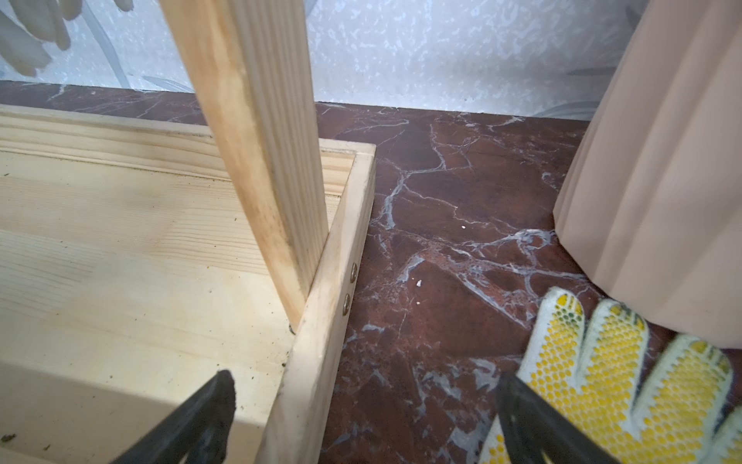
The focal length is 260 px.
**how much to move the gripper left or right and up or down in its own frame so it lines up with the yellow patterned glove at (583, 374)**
Right: 13.1 cm, down: 5.1 cm.

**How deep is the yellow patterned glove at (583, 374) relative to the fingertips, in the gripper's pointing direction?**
Approximately 4.2 cm.

